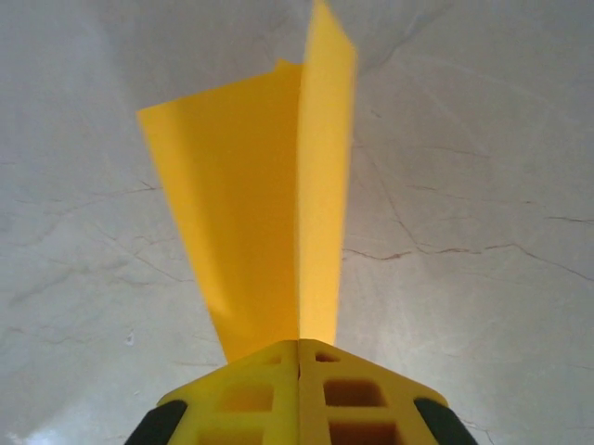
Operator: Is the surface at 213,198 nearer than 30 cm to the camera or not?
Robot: Yep
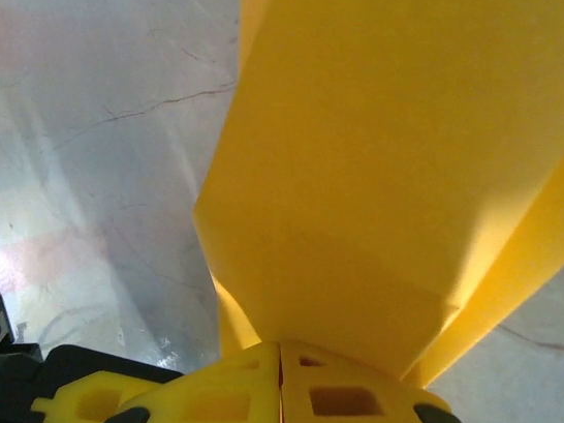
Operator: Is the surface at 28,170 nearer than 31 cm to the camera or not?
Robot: Yep
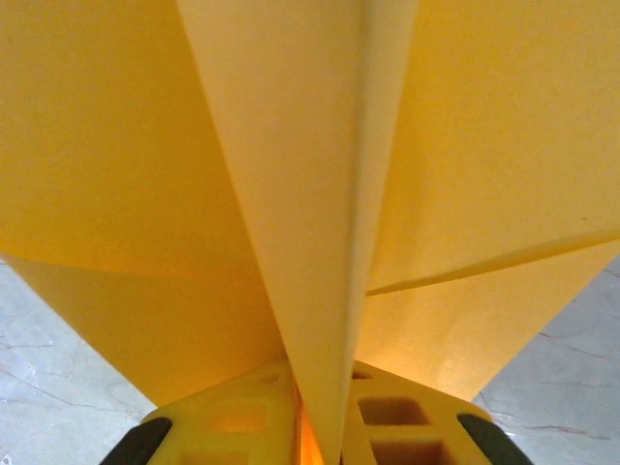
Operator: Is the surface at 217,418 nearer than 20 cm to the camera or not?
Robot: Yep
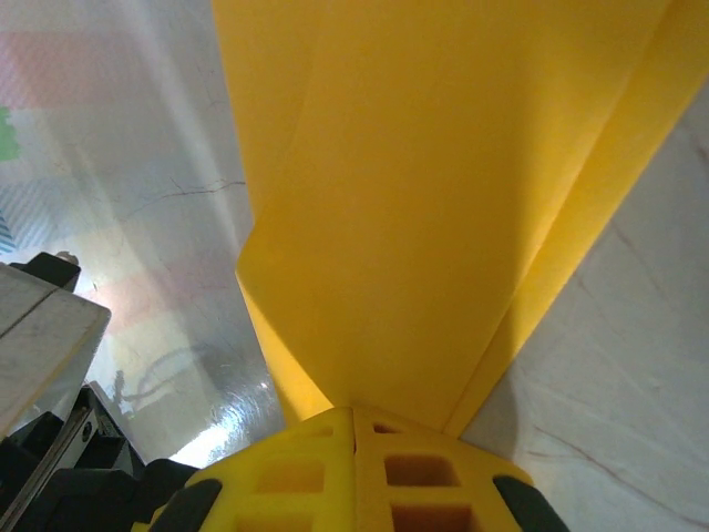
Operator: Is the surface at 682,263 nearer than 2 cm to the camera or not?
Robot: Nope
